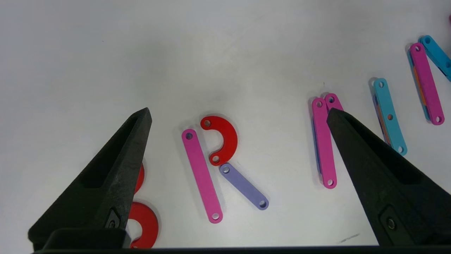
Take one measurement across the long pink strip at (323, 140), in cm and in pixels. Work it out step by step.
Actual span ≈ 13.0 cm
Opposite edges: (317, 97), (330, 188)
Span in pixels = √((330 - 317)² + (188 - 97)²) = 92 px
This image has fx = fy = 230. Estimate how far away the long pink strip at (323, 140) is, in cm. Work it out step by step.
Depth = focal length × actual span / span in pixels = 230 × 13.0 / 92 = 32.5 cm
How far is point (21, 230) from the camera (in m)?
0.290
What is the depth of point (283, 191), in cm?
32.5
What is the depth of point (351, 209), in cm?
33.5
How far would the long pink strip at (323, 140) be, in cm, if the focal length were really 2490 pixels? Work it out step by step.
Depth = focal length × actual span / span in pixels = 2490 × 13.0 / 92 = 351.8 cm
